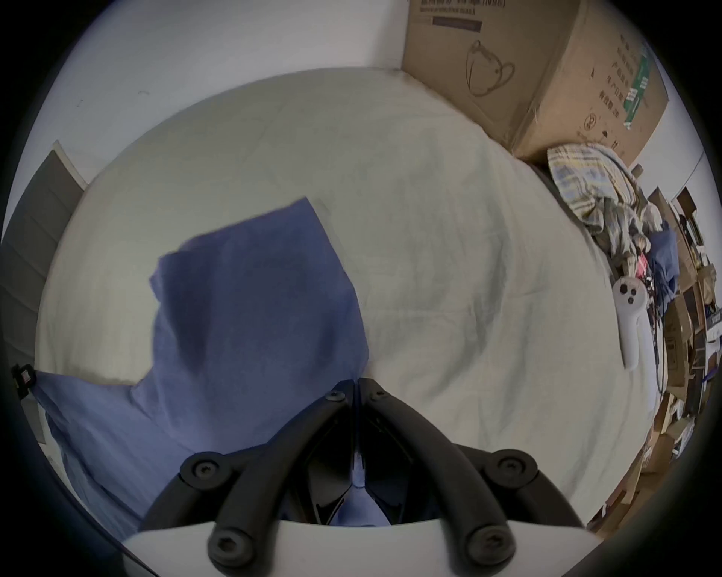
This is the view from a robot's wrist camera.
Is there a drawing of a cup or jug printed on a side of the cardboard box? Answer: Yes, a simple outline of one is printed on the box.
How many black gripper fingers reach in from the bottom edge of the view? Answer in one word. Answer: Two
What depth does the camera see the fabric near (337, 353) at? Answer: 12.7 centimeters
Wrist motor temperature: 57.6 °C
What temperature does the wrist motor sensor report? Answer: The wrist motor sensor reports 57.6 °C.
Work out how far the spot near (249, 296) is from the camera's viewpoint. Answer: 13.6 centimeters
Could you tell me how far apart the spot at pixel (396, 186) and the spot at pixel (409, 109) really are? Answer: 23.5 centimeters
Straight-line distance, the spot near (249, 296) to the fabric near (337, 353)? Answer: 7.3 centimeters
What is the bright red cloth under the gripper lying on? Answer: The cloth is blue, not red; it lies on a pale sheet.
